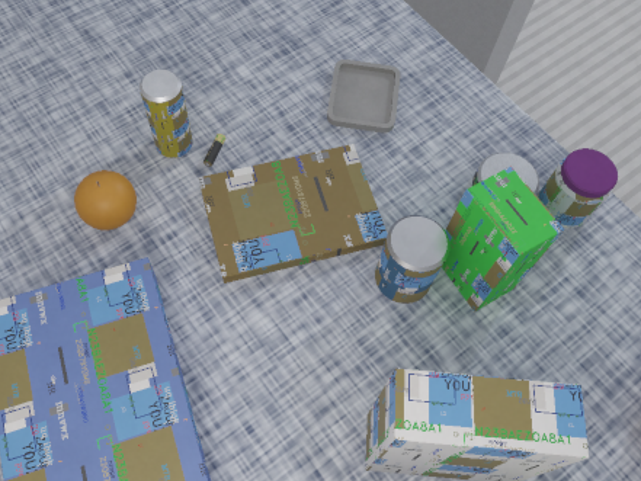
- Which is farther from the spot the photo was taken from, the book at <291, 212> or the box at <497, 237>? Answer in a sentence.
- Of the book at <291, 212> and the box at <497, 237>, the more remote from the camera is the book.
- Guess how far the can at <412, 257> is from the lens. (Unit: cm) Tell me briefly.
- The camera depth at the can at <412, 257> is 75.9 centimetres.
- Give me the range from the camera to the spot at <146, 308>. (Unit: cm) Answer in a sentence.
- Seen from the camera, the spot at <146, 308> lies at a depth of 76.6 centimetres.
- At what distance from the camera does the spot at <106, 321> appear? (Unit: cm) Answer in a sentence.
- In camera coordinates, the spot at <106, 321> has a depth of 75.5 centimetres.
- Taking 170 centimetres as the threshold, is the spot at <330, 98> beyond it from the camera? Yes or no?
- no
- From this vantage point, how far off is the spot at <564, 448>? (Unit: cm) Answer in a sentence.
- Along the camera's viewing axis, the spot at <564, 448> is 58.0 centimetres out.
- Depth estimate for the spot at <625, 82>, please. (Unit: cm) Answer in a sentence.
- The picture puts the spot at <625, 82> at a depth of 219.2 centimetres.
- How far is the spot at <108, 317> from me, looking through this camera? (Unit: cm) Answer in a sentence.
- The camera is separated from the spot at <108, 317> by 75.8 centimetres.
